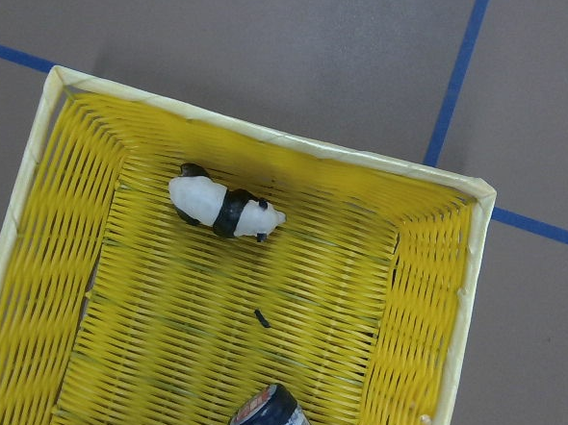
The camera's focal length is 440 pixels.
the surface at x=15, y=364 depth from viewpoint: 0.292 m.
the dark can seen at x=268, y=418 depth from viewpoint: 0.286 m.
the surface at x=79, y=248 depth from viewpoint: 0.318 m.
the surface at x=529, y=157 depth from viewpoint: 0.339 m.
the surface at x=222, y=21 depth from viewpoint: 0.348 m.
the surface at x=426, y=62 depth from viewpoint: 0.345 m.
